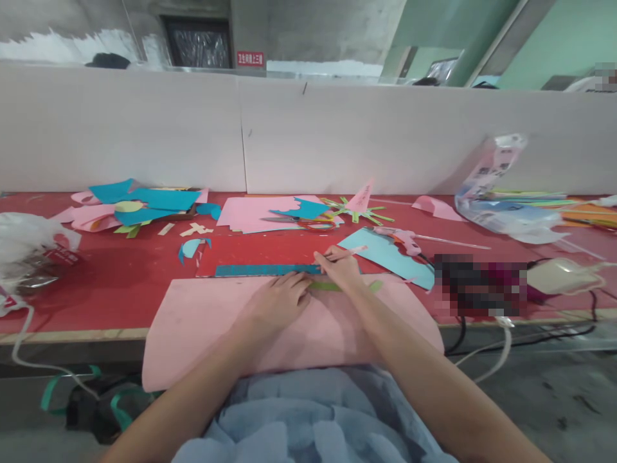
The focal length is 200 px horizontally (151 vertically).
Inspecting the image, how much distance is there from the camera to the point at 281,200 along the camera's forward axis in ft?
2.261

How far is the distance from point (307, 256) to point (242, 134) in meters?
0.489

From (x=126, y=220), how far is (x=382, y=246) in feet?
2.179

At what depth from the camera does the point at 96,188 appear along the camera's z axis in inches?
20.40

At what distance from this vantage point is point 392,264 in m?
0.490

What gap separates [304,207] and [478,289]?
471 millimetres

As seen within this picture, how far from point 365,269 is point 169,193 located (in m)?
0.649

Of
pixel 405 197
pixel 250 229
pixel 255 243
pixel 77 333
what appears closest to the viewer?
pixel 77 333

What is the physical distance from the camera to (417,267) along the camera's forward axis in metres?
0.495

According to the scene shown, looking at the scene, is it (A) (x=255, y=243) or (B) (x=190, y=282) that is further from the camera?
(A) (x=255, y=243)

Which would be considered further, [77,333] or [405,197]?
[405,197]

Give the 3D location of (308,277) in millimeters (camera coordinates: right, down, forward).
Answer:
(-3, 119, 398)

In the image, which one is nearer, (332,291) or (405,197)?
(332,291)

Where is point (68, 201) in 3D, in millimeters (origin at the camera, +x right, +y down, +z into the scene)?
(-786, -132, 542)

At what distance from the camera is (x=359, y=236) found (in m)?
0.562

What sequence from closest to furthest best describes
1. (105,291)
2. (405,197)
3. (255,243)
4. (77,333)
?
(77,333)
(105,291)
(255,243)
(405,197)

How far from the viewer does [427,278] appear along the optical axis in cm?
47.2

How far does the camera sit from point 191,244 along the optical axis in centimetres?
43.4

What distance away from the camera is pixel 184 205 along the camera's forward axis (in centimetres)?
55.5

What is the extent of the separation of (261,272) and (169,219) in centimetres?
35.2

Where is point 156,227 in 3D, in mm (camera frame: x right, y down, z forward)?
(-409, -16, 485)

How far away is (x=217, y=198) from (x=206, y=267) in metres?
0.389

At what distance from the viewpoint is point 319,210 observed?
649 millimetres
